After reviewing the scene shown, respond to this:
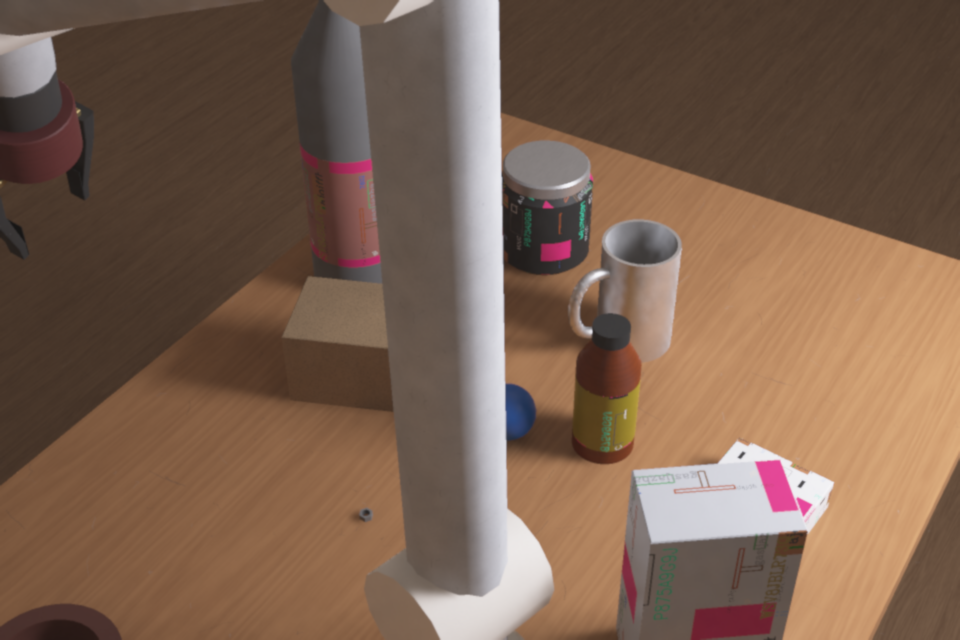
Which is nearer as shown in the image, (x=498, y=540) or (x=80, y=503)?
(x=498, y=540)

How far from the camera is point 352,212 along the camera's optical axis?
117.7cm

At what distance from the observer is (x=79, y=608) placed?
94.0 centimetres

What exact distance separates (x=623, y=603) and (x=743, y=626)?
89mm

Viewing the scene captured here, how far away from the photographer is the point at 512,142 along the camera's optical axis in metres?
1.454

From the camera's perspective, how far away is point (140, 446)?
1.097 m

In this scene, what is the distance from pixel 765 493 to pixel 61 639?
0.511 meters

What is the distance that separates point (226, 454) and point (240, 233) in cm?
149.0

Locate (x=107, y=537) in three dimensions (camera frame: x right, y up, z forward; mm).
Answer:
(-290, -169, 1021)

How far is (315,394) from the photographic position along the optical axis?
1128mm

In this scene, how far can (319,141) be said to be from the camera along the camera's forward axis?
44.68 inches

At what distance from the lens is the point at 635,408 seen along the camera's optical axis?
41.56 inches

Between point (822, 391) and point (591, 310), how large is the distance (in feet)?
0.734

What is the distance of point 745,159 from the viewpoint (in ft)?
8.929

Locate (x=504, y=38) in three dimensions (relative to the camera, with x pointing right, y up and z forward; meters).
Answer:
(0.058, 0.670, 3.126)

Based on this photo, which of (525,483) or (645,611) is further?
(525,483)

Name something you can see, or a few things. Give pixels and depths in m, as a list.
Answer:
- box (338, 345): 1.086 m
- bottle (606, 392): 1.026 m

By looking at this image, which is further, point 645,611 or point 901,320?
point 901,320
